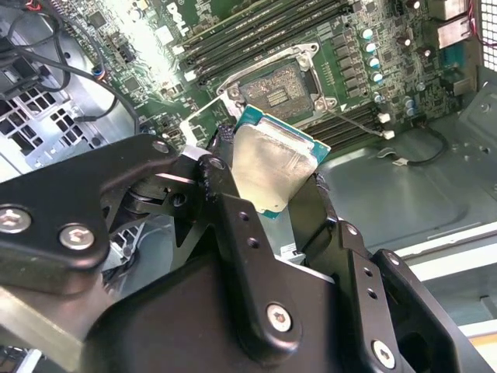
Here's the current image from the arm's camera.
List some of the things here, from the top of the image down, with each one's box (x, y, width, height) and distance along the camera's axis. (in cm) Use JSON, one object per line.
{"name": "green motherboard", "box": [54, 0, 410, 147], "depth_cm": 27.8}
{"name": "black RAM slot", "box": [185, 0, 150, 68], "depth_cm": 25.9}
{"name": "black RAM slot", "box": [186, 0, 121, 66], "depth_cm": 26.9}
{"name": "black RAM slot", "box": [182, 0, 107, 51], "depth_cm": 25.9}
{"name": "black RAM slot", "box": [196, 4, 155, 82], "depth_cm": 27.3}
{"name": "black cable", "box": [6, 11, 57, 38], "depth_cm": 26.6}
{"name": "black cable", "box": [38, 37, 33, 55], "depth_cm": 28.1}
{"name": "black cable", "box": [18, 51, 122, 83], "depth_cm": 29.9}
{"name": "metal CPU socket", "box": [240, 62, 73, 58], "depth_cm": 29.6}
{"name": "black cable", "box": [74, 96, 45, 26], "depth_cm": 31.0}
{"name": "black cable", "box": [407, 126, 43, 40], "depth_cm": 27.6}

